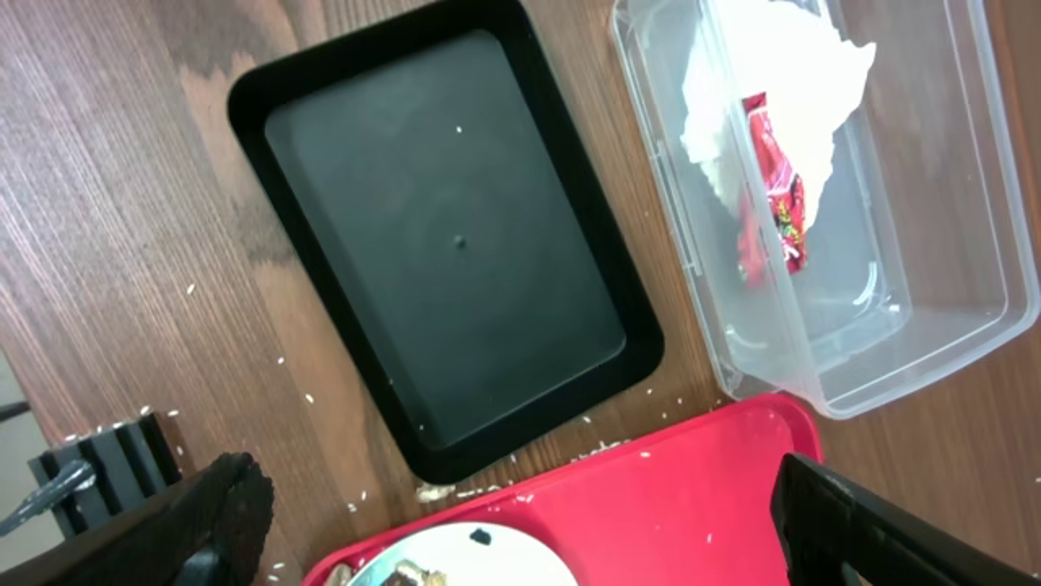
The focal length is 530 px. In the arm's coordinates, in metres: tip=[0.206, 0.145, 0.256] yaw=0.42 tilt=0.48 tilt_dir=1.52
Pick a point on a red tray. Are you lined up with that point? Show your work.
Red tray: at (648, 513)
Going straight down, the gripper lands at: (428, 330)
Gap right in the image ≈ 0.166 m
Gap up in the image ≈ -0.142 m
Image right, in the arm's axes = (cos(yaw), sin(yaw)) = (cos(0.42), sin(0.42)) = (0.913, 0.408)
Image up, in the arm's axes = (-sin(yaw), cos(yaw)) = (-0.408, 0.913)
Move = gap right * image right + gap up * image up = 0.166 * (0.913, 0.408) + (-0.142) * (-0.408, 0.913) = (0.209, -0.062) m
New position = tip + move = (0.206, 0.145) + (0.209, -0.062) = (0.415, 0.083) m
Length of the move = sqrt(0.209^2 + (-0.062)^2) = 0.218 m
Lined up (within 0.02 m)? 0.218 >= 0.02, so no
